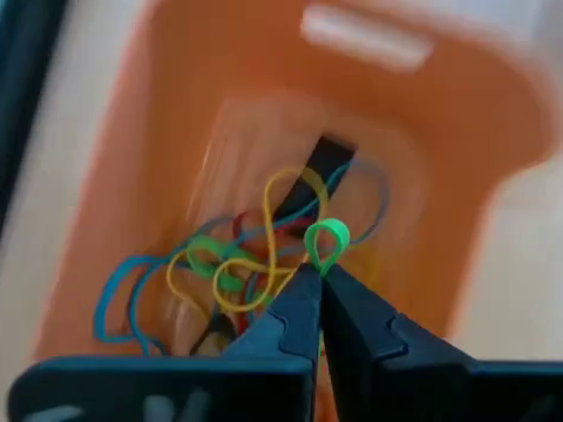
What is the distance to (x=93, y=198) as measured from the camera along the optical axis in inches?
4.90

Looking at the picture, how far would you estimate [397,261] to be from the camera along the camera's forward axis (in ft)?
0.632

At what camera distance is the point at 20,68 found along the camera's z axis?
19.8cm

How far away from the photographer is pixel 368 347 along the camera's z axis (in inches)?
2.45

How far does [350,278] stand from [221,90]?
0.123 m

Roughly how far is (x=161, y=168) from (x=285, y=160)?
6.4cm

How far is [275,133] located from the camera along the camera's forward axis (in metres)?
0.195

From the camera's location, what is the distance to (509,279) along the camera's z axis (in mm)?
194

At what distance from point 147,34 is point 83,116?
0.101 meters

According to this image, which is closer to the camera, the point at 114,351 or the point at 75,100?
the point at 114,351

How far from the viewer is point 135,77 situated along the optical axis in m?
0.126

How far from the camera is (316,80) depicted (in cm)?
17.9

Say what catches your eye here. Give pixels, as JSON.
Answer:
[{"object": "green band", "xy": [326, 244]}]

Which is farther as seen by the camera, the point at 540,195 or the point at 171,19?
the point at 540,195

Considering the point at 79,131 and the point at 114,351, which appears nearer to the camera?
the point at 114,351

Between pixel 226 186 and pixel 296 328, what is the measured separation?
5.31 inches

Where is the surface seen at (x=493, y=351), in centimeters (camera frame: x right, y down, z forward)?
(11.0, 7.3, 19.3)

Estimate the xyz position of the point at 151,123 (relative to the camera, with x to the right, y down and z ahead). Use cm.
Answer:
(-4.9, -3.3, 14.3)
